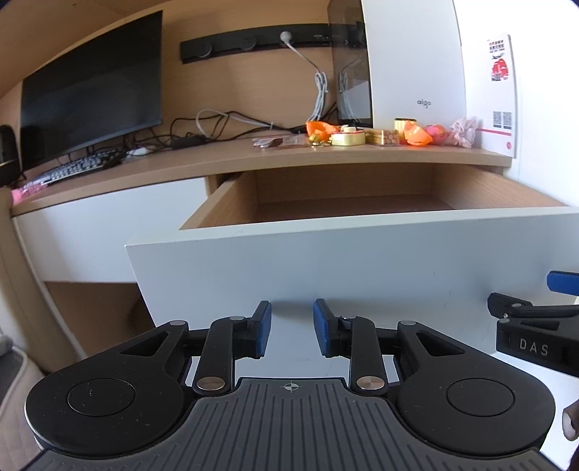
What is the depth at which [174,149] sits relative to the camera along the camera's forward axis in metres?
0.767

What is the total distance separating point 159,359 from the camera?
6.7cm

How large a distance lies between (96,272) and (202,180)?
270 mm

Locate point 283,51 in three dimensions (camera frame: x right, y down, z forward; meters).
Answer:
(-0.015, -0.619, 0.722)

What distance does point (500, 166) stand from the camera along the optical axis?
318 mm

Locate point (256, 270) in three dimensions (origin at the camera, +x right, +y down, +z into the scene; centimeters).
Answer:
(-1.5, 1.4, 12.9)

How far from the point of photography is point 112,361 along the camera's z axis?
61 mm

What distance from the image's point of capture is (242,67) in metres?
0.742

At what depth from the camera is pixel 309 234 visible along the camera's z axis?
0.122 metres

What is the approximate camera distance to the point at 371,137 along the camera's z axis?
37.7 cm

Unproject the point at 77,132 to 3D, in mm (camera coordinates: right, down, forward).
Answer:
(-720, -374, 657)

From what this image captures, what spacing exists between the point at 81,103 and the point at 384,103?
0.926 meters

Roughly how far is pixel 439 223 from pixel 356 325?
0.071 m

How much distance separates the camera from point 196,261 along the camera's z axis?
0.128 metres

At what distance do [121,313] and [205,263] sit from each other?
0.806 m

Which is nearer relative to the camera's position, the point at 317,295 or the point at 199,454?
the point at 199,454

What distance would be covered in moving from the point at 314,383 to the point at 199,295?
91 mm

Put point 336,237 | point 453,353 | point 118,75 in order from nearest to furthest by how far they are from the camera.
point 453,353
point 336,237
point 118,75

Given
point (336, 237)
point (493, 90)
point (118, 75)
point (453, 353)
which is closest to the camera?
point (453, 353)

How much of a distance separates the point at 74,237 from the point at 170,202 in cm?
21.6

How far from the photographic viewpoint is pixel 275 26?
674mm

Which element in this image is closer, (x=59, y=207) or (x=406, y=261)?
(x=406, y=261)

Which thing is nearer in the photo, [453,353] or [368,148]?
[453,353]
